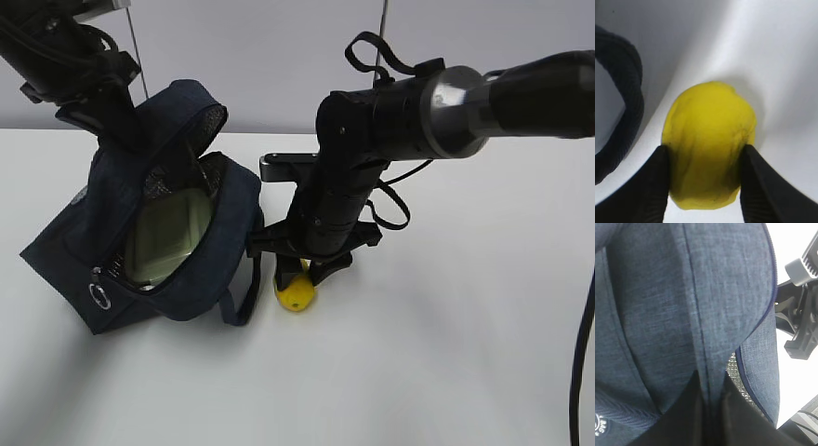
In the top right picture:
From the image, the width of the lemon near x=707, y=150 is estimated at 4 centimeters.
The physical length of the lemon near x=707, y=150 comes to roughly 6 centimeters.
